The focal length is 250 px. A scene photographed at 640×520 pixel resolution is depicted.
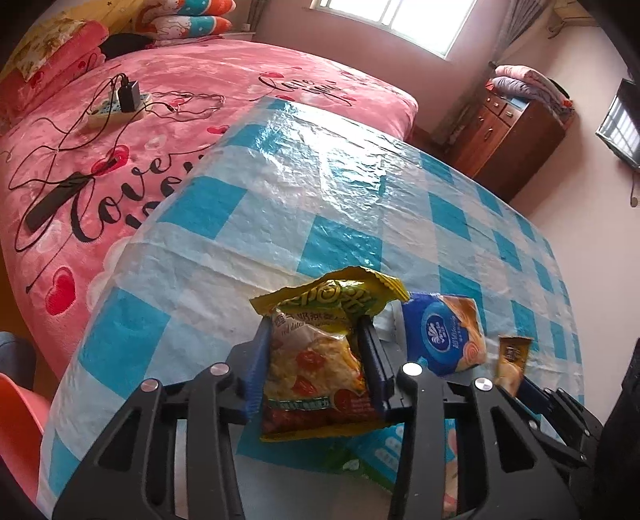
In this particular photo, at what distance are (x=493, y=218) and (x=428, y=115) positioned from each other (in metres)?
2.254

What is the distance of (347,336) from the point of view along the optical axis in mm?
103

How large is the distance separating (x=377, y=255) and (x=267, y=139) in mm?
164

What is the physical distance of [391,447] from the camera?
4.13 inches

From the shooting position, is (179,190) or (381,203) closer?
(179,190)

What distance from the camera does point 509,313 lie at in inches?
7.55

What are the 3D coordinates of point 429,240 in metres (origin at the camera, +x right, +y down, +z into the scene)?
(0.104, -0.019, 0.209)

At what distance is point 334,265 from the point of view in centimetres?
16.4

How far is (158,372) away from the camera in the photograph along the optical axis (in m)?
0.097

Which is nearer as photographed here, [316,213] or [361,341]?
[361,341]

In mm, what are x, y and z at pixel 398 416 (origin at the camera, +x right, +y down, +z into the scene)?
(26, 49, 64)

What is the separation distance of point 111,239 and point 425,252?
33.9 centimetres

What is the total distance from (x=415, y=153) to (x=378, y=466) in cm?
36.5

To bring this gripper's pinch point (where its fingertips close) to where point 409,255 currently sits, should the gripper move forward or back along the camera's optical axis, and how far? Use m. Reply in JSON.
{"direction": "forward", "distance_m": 0.061}

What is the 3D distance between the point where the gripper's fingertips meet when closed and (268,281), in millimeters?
39

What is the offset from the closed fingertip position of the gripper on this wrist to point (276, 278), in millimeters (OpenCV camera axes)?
(-24, -24, 16)

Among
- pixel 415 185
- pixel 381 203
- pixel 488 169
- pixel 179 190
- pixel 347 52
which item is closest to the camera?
pixel 179 190

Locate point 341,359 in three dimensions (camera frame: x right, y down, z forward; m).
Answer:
(0.010, 0.038, 0.090)

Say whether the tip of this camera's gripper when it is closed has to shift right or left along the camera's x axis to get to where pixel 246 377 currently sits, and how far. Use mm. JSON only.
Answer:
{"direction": "left", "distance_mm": 23}

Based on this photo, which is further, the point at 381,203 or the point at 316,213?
the point at 381,203

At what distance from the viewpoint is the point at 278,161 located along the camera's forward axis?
21.2 centimetres

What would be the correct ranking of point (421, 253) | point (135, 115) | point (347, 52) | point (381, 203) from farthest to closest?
1. point (347, 52)
2. point (135, 115)
3. point (381, 203)
4. point (421, 253)

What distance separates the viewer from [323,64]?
1012 mm

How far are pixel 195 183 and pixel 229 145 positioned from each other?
0.065 m

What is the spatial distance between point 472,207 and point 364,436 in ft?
1.017

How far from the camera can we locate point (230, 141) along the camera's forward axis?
0.218m

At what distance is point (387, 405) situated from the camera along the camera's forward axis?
0.066 meters
